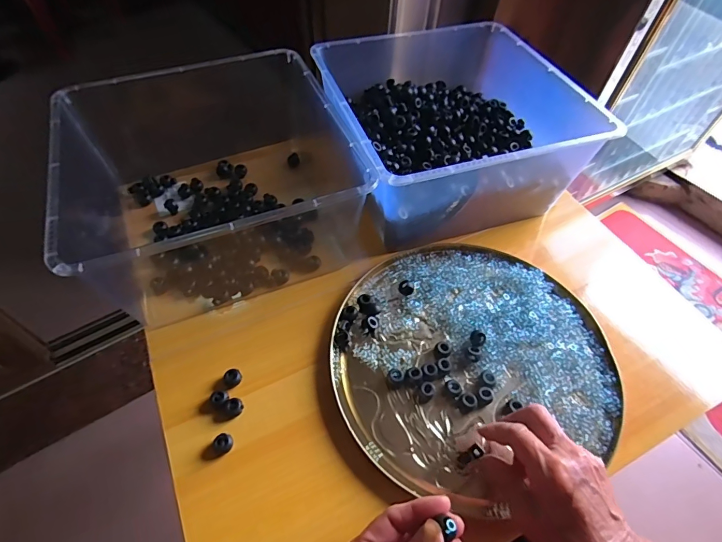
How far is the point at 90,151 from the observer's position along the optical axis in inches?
20.11

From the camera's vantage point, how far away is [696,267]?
1.18 meters

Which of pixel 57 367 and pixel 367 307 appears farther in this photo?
pixel 57 367

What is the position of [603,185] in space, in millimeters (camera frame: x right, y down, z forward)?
(688, -242, 1164)

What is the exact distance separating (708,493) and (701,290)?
1.788 feet

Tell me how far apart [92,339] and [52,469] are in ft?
0.92

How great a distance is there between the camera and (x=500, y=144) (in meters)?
0.58

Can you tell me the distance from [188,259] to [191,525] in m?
0.28

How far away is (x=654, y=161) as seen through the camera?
124.3cm

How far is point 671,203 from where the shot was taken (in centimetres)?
131.9

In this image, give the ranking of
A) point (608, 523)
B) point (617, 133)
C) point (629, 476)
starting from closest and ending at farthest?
1. point (608, 523)
2. point (617, 133)
3. point (629, 476)

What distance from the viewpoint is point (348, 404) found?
413mm

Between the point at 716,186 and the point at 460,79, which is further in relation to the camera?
the point at 716,186

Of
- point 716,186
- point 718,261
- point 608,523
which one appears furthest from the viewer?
point 716,186

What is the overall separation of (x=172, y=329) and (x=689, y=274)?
1.34 metres

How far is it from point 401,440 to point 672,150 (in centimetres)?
138.0

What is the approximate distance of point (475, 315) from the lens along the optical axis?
46.3 cm

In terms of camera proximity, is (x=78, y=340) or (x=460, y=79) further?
(x=78, y=340)

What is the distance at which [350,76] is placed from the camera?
59.5 centimetres

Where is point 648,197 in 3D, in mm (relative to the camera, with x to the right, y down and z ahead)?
(947, -241, 1349)

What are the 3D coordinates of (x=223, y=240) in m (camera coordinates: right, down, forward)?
(-0.170, -0.038, 0.508)

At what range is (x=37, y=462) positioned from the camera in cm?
84.5

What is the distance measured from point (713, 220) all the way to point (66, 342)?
71.92 inches
